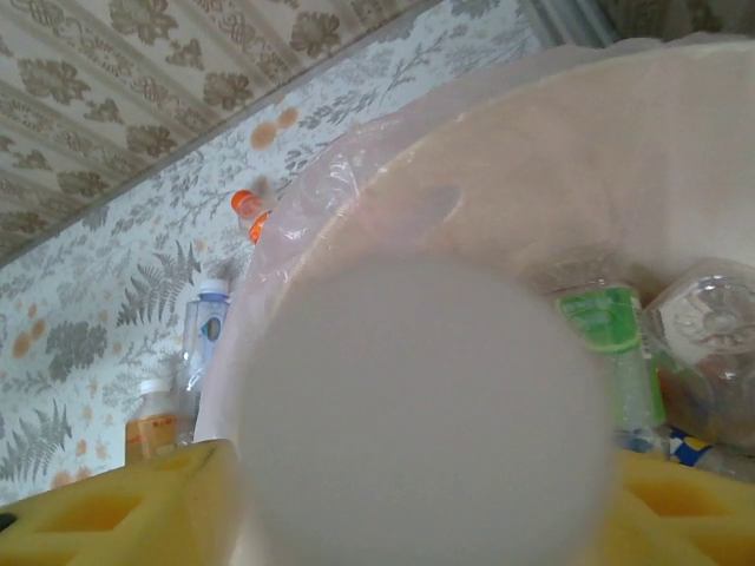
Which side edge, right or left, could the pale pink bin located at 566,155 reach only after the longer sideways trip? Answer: left
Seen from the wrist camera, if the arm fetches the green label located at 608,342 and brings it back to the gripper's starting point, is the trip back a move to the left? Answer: yes
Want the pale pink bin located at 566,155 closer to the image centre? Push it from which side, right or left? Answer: right
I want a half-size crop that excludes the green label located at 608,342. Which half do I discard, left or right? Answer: right
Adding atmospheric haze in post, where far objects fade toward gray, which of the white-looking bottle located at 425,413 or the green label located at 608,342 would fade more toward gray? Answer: the green label
